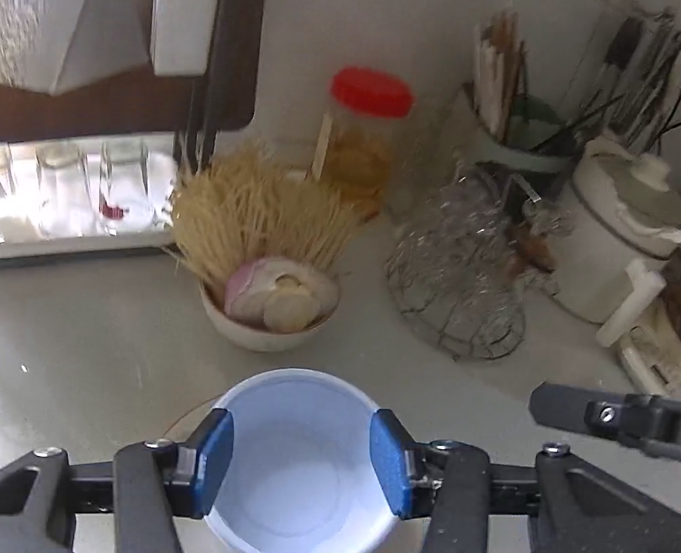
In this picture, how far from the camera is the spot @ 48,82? In this image, the depth of the spot @ 48,82 is roughly 13.0 inches.
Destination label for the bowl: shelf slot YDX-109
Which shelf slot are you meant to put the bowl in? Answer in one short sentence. The bowl should go in shelf slot YDX-109.
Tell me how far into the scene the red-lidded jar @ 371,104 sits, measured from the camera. Along the camera's viewing axis, the red-lidded jar @ 371,104 is 20.3 inches out.
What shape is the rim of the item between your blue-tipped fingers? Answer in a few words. Round, like a circle
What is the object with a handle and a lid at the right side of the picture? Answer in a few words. A white lidded pot
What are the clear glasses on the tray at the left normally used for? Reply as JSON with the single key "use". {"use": "drinking"}
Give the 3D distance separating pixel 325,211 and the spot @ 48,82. A string stretched from pixel 325,211 to the spot @ 48,82 would measure 10.3 inches.
